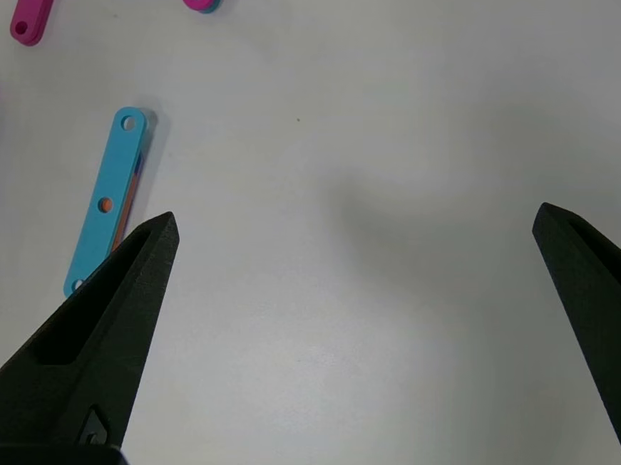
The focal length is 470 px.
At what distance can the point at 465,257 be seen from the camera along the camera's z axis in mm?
247

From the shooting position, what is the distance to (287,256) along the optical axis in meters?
0.263

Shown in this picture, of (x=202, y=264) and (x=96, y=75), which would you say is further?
(x=96, y=75)

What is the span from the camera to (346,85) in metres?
0.266

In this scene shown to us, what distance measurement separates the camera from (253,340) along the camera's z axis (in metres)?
0.262

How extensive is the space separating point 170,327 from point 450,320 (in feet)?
0.520

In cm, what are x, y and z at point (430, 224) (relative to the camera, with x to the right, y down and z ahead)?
(6.6, -0.4, 25.1)

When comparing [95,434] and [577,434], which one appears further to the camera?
[577,434]

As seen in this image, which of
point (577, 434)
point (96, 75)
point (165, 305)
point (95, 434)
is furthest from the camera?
point (96, 75)

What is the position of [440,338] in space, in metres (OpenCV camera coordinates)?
(0.069, 0.057, 0.244)

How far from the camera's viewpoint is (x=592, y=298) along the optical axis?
0.306 ft

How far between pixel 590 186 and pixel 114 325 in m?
0.243

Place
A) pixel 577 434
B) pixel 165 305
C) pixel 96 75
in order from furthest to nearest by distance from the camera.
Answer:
pixel 96 75 → pixel 165 305 → pixel 577 434

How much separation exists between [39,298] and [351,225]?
0.648ft

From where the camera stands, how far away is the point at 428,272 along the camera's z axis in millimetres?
249

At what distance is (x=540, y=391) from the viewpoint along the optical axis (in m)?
0.233

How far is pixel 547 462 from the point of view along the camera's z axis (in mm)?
229

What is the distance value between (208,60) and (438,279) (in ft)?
0.611

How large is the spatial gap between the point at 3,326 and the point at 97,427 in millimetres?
265

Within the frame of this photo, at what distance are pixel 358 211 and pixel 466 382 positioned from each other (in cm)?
10.7

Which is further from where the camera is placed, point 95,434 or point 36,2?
point 36,2

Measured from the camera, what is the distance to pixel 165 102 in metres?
0.285

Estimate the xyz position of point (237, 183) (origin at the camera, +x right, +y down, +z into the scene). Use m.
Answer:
(-0.042, -0.028, 0.272)
